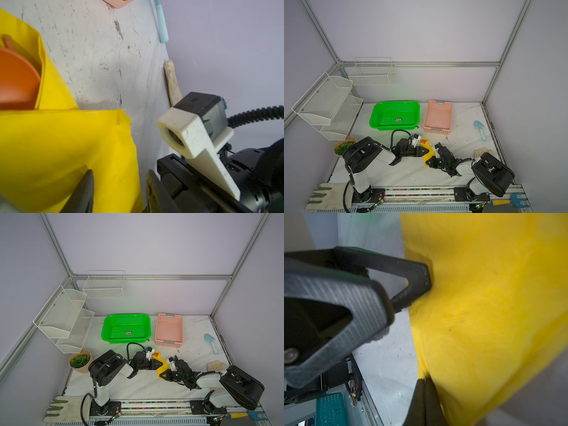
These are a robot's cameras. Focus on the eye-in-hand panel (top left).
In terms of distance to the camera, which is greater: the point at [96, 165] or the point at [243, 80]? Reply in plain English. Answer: Farther: the point at [243, 80]
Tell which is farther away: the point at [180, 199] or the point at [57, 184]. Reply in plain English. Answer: The point at [180, 199].
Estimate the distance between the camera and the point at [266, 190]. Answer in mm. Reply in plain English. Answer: It's 169 mm away.
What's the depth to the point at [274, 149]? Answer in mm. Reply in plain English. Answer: Maybe 161 mm.
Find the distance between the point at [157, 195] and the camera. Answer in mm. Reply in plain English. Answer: Depth: 74 mm.
